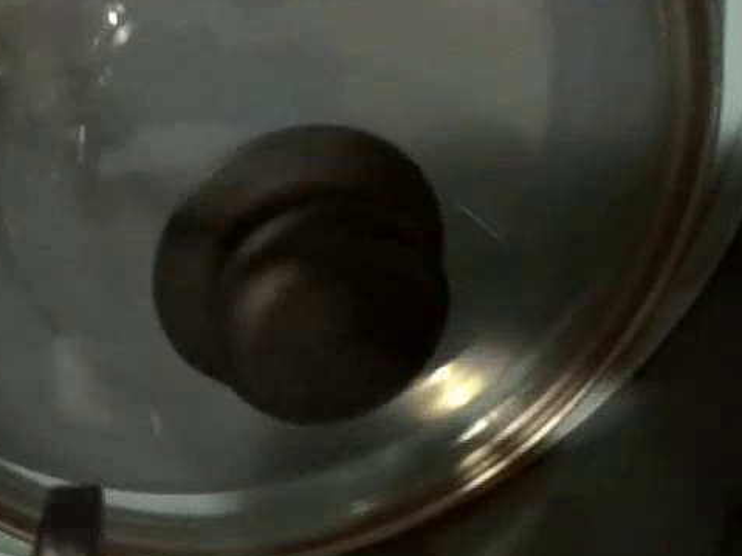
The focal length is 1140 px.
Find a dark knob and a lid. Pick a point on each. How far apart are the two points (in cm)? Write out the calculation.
Dark knob: pixel (299, 282), depth ~ 18.4 cm
Lid: pixel (279, 341), depth ~ 18.8 cm
Offset in the image plane ~ 1.0 cm
Depth offset = 18.8 - 18.4 = 0.4 cm
Straight-line distance = sqrt(offset in the image plane**2 + depth offset**2) = sqrt(1.0**2 + 0.4**2) = 1.1 cm
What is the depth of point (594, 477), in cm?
26.9
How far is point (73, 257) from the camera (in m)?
0.25
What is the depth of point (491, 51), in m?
0.23
